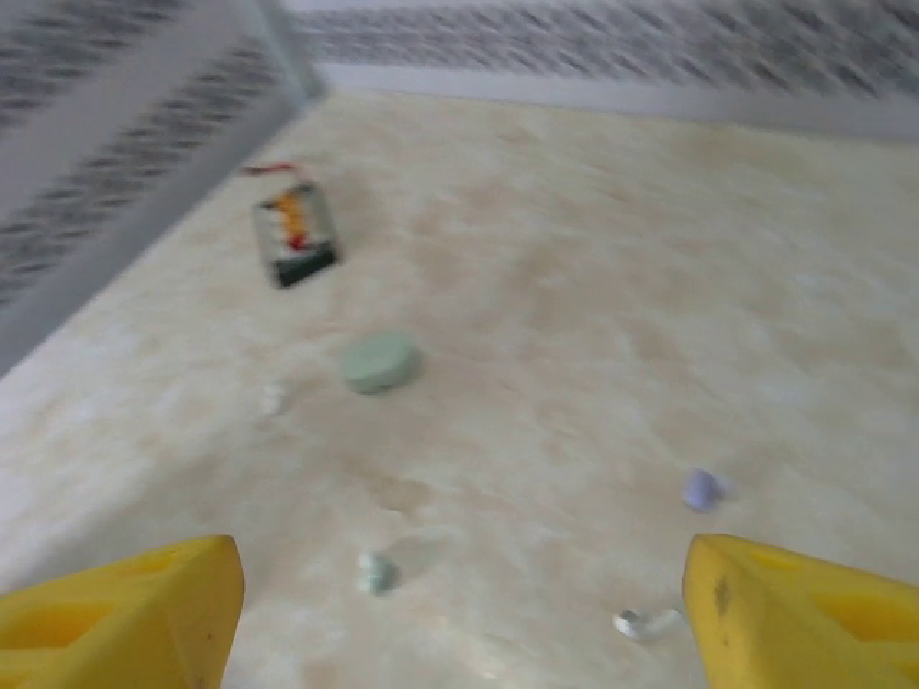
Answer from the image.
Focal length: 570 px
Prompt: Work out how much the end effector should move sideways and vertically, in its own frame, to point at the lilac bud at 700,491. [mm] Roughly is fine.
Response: Right: 132 mm, then down: 131 mm.

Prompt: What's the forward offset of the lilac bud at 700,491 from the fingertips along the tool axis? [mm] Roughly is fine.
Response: 175 mm.

